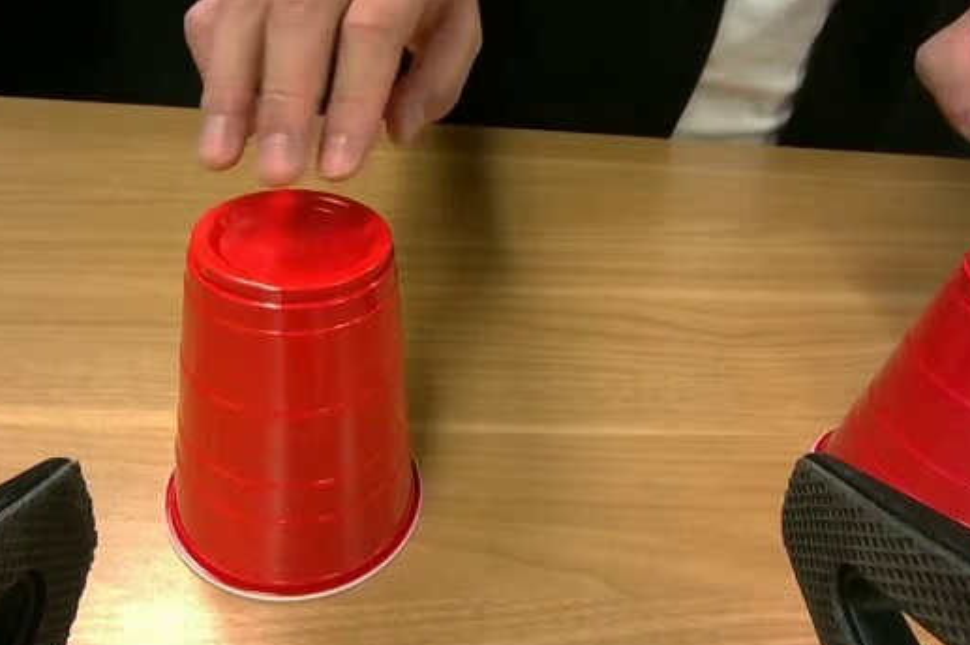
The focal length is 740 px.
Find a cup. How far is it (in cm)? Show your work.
Pixel: (293, 497)
Endpoints: (181, 394), (404, 394)
Size in the image = 404 - 181 = 223 px
Physical size ≈ 7.0 cm
Distance = focal length × physical size / size in the image = 740 × 7.0 / 223 = 23.2 cm
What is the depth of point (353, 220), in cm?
23.6
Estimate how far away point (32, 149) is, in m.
0.509
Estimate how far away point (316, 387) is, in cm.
21.3
